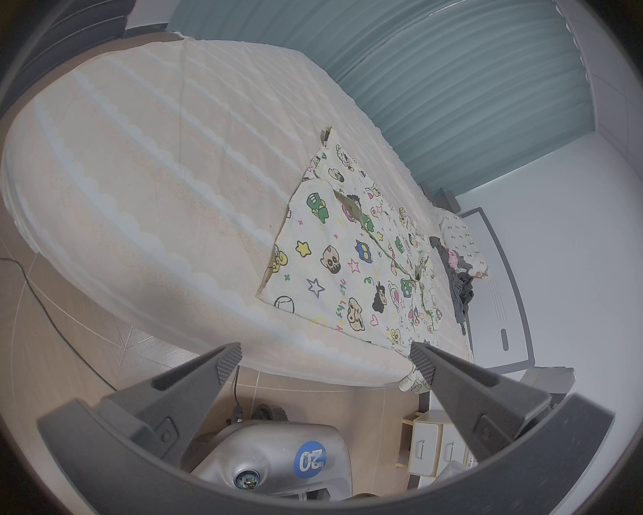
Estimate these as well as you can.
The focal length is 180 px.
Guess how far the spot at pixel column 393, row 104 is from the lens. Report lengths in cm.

I'd say 110.2 cm.

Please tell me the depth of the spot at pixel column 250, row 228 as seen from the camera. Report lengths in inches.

Looks like 7.3 in.

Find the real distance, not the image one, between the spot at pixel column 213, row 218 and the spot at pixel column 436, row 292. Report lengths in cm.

Looks like 76.5 cm.

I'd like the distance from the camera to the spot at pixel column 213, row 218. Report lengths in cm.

Around 16.0 cm.

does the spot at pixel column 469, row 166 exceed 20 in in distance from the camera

Yes.

